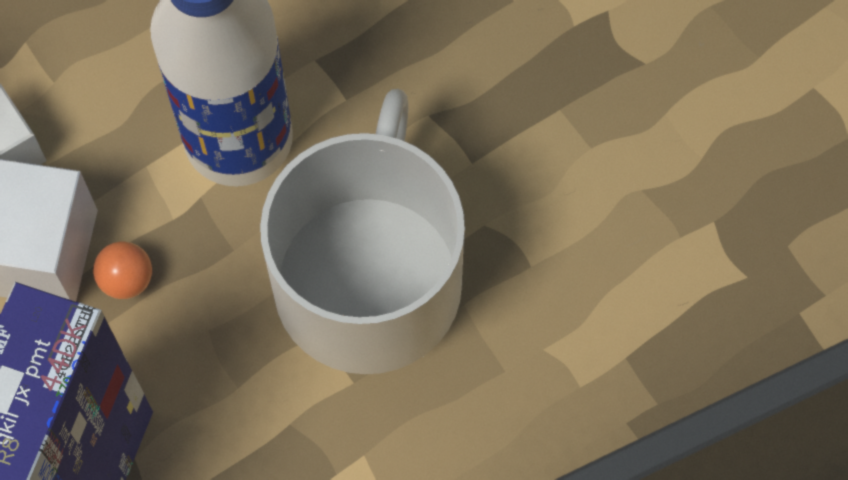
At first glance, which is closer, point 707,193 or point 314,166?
point 314,166

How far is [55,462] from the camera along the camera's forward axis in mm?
755

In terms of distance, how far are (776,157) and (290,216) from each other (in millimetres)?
242

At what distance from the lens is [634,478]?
1.339 feet

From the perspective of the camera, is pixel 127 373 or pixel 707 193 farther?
pixel 707 193

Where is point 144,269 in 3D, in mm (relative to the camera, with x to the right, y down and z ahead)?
(-132, 14, 896)

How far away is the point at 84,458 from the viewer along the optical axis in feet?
2.614

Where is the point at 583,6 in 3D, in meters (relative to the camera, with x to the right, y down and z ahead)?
(0.081, -0.119, 0.967)

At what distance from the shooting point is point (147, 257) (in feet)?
2.957

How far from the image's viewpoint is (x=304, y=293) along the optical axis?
2.983ft

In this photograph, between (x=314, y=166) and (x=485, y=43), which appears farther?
(x=485, y=43)

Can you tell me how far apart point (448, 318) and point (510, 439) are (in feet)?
0.208

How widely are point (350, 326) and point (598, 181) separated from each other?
0.169 meters

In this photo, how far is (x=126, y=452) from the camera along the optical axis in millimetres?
866

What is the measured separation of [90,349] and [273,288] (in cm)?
13.2

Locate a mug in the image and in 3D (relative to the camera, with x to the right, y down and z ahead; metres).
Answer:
(365, 248), at (-0.028, 0.004, 0.917)

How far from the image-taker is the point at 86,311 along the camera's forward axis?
750mm

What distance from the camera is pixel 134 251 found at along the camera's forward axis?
0.896 m
